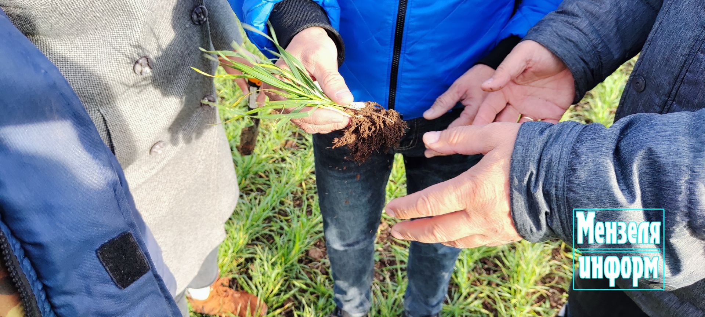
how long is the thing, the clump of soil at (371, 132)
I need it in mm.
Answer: 90 millimetres
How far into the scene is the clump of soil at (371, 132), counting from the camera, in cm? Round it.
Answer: 62 centimetres
